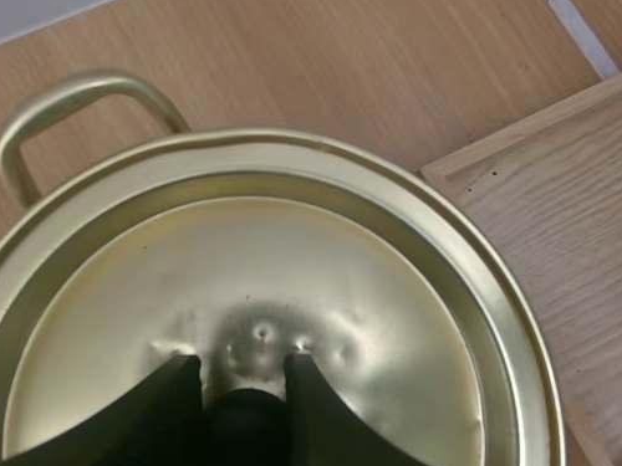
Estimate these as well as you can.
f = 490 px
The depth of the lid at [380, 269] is 0.14 meters.
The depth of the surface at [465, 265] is 0.14 meters.
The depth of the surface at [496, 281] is 0.14 meters.
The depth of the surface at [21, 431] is 0.13 meters.
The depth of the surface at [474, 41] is 0.25 meters.
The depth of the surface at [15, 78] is 0.22 meters.
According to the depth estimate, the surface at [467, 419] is 0.14 meters from the camera.
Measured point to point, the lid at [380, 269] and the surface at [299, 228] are 0.03 meters apart.
